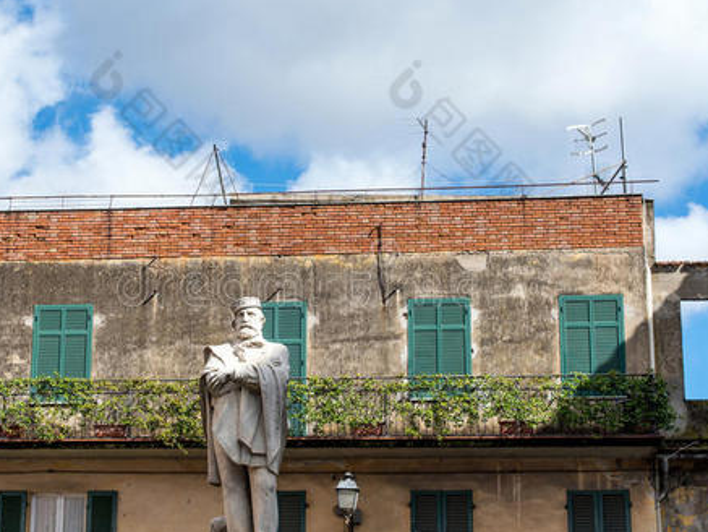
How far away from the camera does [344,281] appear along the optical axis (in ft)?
82.0

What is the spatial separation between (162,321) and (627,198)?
7.87 meters

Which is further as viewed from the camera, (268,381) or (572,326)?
(572,326)

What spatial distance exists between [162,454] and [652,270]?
27.6 feet

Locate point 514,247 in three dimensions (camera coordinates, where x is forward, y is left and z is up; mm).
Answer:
(25002, -2613, 303)

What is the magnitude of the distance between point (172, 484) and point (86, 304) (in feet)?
11.2

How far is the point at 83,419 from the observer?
24196mm

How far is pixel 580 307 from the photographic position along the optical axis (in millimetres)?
24608

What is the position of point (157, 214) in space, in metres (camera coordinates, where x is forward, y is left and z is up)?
(25.52, 3.28, 0.86)

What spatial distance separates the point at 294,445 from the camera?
77.0ft

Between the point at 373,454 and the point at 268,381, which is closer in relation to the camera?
the point at 268,381

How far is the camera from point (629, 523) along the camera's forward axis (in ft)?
77.3

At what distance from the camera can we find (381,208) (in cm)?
2528

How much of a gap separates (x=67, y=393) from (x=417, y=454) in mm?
5630

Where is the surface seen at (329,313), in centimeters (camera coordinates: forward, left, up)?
(2486, 40, -78)

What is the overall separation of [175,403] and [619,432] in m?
6.84

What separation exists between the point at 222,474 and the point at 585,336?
13161 millimetres

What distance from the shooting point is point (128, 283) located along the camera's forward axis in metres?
25.2

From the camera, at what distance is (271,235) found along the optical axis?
2533 cm

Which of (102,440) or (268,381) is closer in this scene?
(268,381)

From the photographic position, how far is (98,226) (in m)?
25.5
